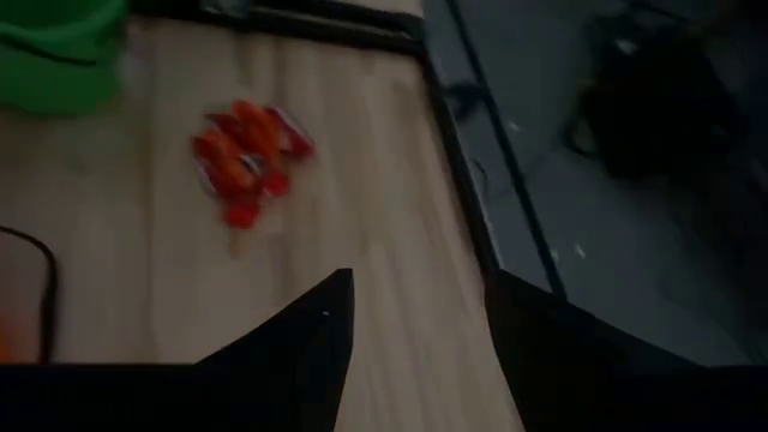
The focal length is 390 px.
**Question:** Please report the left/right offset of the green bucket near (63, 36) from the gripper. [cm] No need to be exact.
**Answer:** Left 26 cm.

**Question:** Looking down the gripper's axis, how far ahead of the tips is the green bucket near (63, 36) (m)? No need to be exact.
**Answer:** 0.23 m.

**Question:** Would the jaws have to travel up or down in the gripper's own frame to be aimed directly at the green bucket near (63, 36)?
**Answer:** Up.

